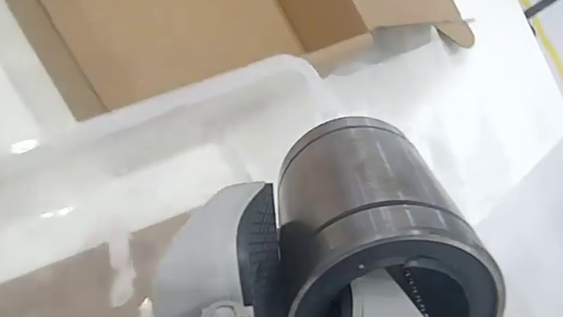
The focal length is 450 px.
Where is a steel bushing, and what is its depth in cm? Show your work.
Pixel: (364, 214)
Endpoints: (280, 261), (473, 231)
Apparent span = √((473 − 280)² + (261 − 231)²) = 195 px
Real span ≈ 5.0 cm
Distance from the camera = focal length × real span ÷ apparent span = 450 × 5.0 ÷ 195 = 11.5 cm
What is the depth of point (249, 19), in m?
0.363
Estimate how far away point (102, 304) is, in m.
0.262
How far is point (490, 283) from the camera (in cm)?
11.1
